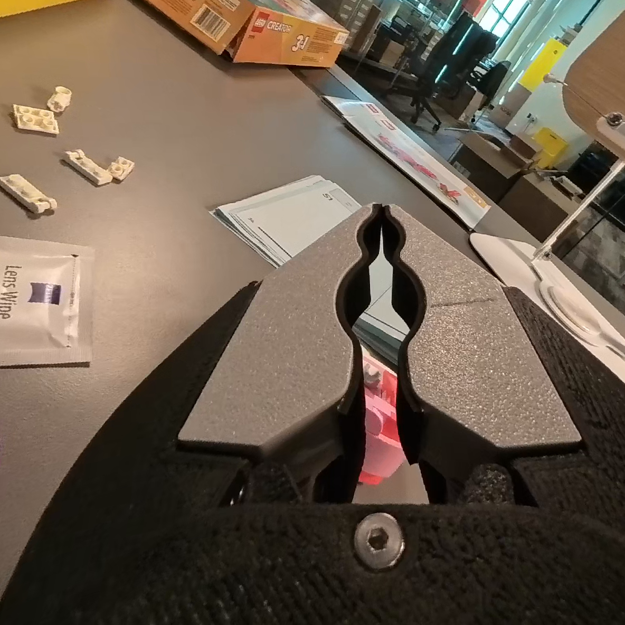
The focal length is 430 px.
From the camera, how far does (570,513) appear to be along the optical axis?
0.183ft

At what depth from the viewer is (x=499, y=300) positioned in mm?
88

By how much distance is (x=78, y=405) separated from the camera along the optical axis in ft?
0.515

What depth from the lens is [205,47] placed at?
41.7 centimetres

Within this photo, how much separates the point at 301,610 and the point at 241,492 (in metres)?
0.019

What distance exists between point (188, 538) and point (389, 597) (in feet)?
0.080

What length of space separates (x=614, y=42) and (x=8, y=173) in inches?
18.21

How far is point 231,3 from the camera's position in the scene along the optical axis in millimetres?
381

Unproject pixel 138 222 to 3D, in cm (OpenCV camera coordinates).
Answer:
(-8.1, -4.6, 22.0)

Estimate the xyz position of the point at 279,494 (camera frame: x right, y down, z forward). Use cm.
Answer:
(-0.3, 2.4, 6.4)

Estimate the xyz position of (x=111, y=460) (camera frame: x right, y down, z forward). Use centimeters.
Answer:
(-2.8, 2.1, 7.3)

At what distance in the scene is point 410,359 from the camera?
79 mm

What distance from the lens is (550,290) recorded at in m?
0.397

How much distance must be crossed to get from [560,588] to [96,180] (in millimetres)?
238

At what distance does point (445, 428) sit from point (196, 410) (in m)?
0.041

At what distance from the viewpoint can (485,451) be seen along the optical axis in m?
0.065

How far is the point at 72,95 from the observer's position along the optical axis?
26.3cm
